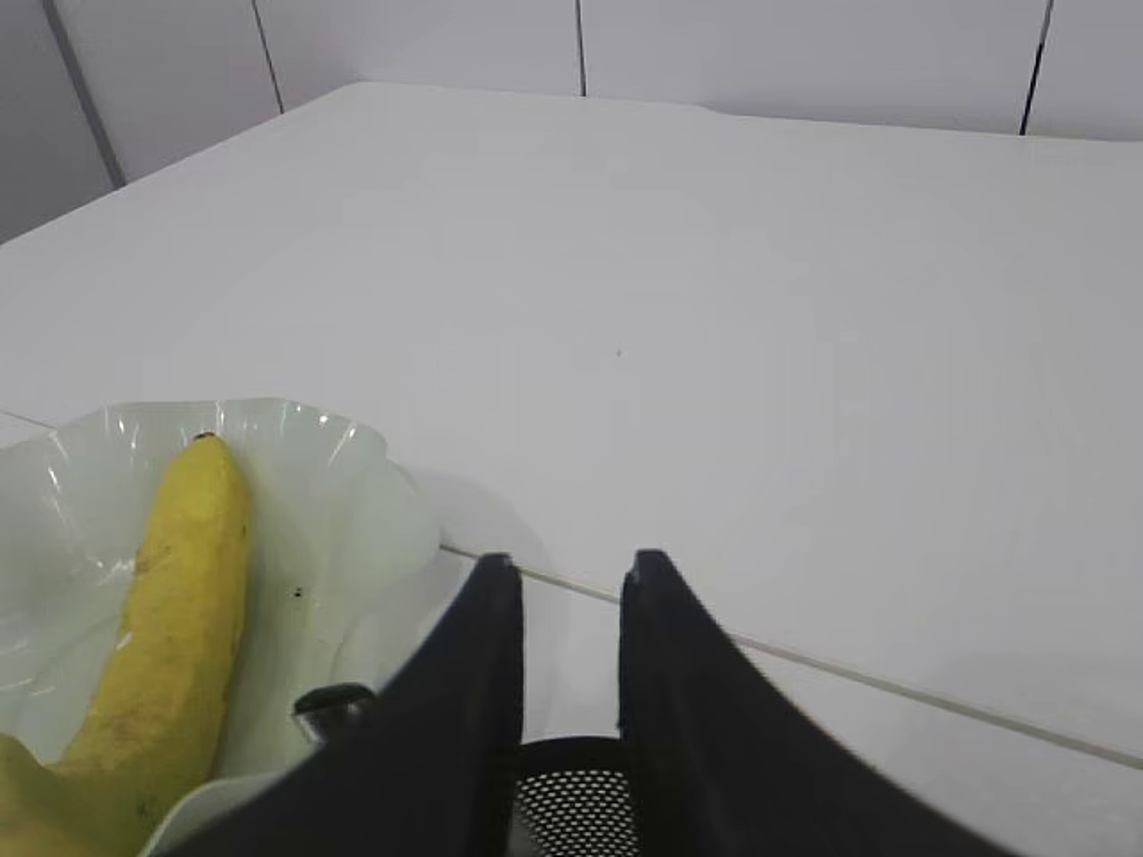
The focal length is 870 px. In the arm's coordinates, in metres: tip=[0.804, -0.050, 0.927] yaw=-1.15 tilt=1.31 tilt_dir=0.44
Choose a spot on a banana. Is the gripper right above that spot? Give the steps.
Banana: at (170, 625)
Spot straight below the gripper: (591, 855)
Offset right in the image: about -0.141 m
Offset up in the image: about 0.107 m
Image right, in the arm's axes = (cos(yaw), sin(yaw)) = (cos(-1.15), sin(-1.15)) = (0.408, -0.913)
Image up, in the arm's axes = (-sin(yaw), cos(yaw)) = (0.913, 0.408)
Move = offset right * image right + offset up * image up = -0.141 * (0.408, -0.913) + 0.107 * (0.913, 0.408) = (0.040, 0.172) m
Goal = tip + move = (0.804, -0.050) + (0.040, 0.172) = (0.844, 0.122) m
Distance to move = sqrt(0.040^2 + 0.172^2) = 0.177 m
Lined up (within 0.02 m)? 0.177 >= 0.02, so no
